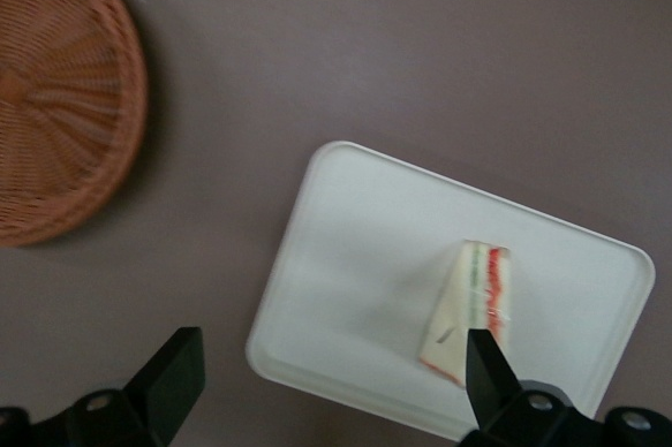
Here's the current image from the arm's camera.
Prompt: Please give the horizontal and the vertical move that line up the jaws with the round reddish-brown basket near (x=59, y=83). No need to be exact.
Response: left 29 centimeters, then up 11 centimeters

Prompt: Is the sandwich near (x=467, y=307) less than 10 centimeters away from the gripper tips or not? (yes/no)
Response: no

Prompt: How far ahead, along the approach direction, is the cream tray near (x=356, y=278) from the gripper fingers? No need to be exact.
Response: ~30 centimeters

Prompt: distance from camera to the round reddish-brown basket near (x=59, y=83)? No need to be exact.
Response: ~43 centimeters

